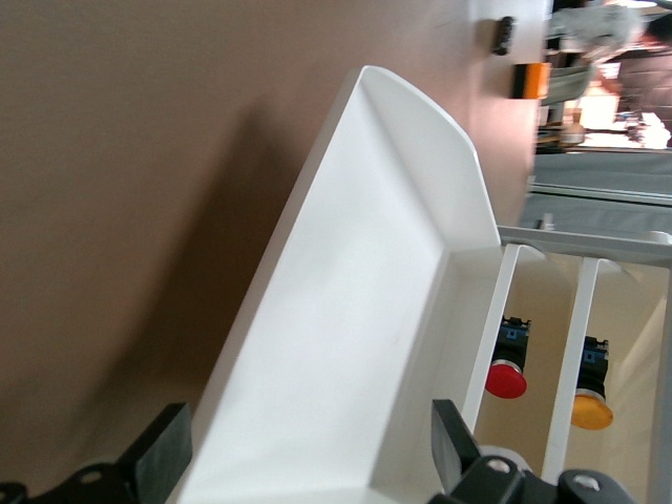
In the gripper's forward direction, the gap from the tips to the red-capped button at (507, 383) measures 18.2 centimeters.
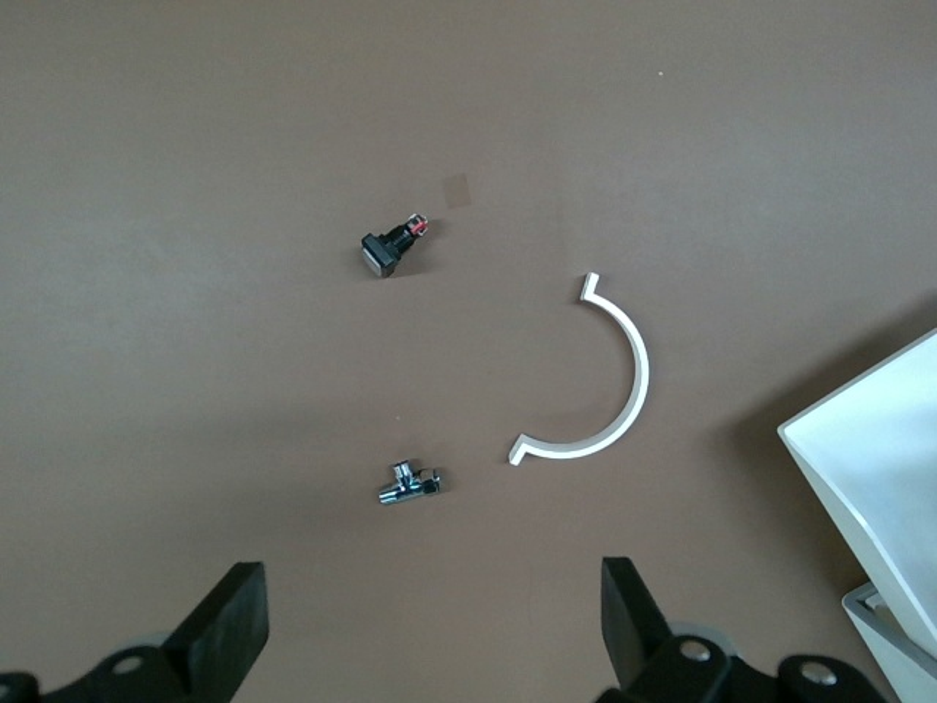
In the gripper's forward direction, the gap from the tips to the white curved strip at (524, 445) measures 36.9 centimeters.
